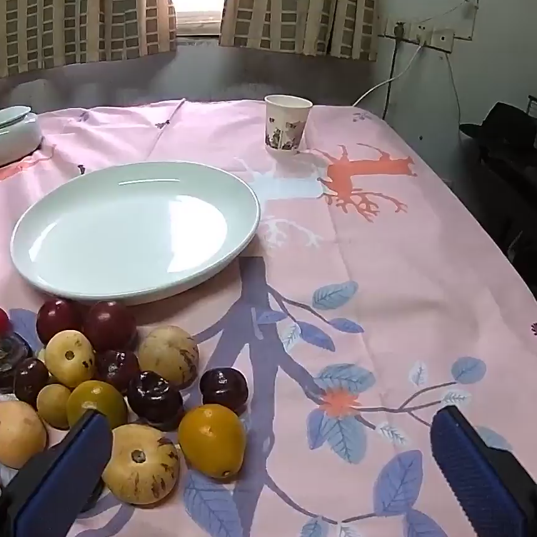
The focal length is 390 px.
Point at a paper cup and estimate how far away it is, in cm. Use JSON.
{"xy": [286, 111], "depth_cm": 51.3}
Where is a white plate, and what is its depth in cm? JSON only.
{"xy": [147, 230], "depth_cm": 38.4}
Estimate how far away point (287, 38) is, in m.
0.913
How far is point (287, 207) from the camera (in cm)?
43.6
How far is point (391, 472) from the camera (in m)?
0.210
